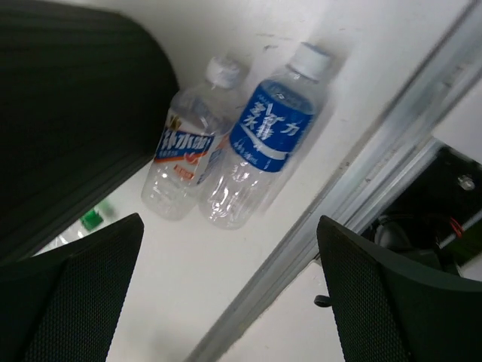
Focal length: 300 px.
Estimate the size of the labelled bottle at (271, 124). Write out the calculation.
Actual size ≈ 21.9 cm
Opposite edges: (210, 221), (320, 49)
Size in pixels = √((320 − 210)² + (221 − 49)²) = 204 px
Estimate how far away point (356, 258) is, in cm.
9.7
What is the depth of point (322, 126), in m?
0.31
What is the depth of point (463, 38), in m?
0.24
